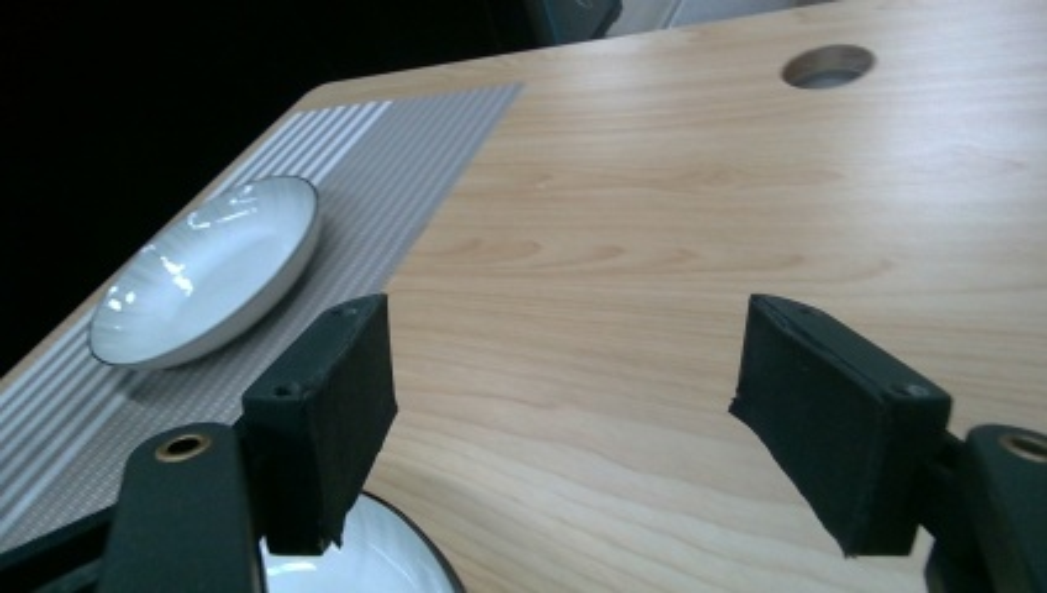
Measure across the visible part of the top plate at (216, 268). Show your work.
True span ≈ 18.0 cm
Opposite edges: (100, 358), (317, 195)
Apparent span = sqrt((317 - 100)^2 + (358 - 195)^2) = 271 px
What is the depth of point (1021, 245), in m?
0.21
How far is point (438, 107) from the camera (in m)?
0.48
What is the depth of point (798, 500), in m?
0.18
